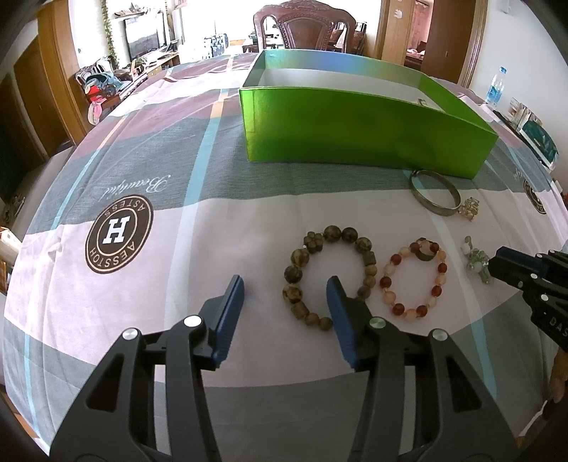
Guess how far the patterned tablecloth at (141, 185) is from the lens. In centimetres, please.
It's roughly 18.1 centimetres from the lens.
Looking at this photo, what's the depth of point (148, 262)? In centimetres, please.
About 13.4 centimetres.
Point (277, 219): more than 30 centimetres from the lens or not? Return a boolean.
False
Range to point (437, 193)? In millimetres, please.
That's 178 millimetres.
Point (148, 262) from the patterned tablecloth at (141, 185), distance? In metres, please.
0.092 metres
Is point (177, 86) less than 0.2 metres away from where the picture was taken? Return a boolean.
False
